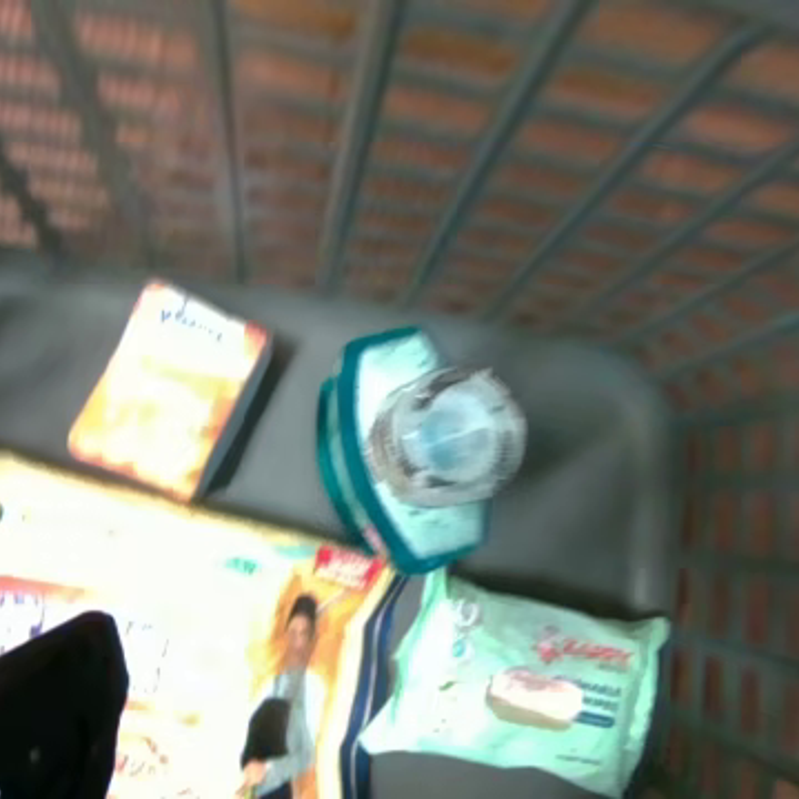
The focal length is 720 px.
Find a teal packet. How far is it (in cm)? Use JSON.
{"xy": [529, 678], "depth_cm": 30.1}
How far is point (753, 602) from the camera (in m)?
0.29
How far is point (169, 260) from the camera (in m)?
0.29
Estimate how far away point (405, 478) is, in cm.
16.3
